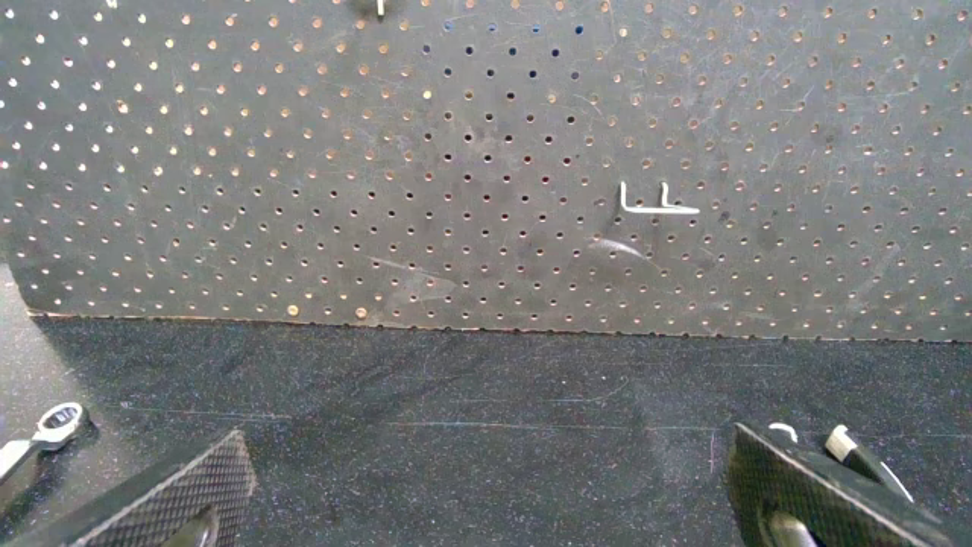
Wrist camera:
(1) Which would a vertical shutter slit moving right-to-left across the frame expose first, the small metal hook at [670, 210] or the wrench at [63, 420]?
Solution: the small metal hook
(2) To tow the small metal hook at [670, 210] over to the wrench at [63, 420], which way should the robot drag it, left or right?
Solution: left
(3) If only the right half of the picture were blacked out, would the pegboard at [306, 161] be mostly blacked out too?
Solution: no
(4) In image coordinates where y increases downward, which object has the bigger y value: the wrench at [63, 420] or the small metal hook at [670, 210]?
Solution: the wrench
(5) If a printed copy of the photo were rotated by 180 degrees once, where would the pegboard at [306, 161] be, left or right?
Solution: right
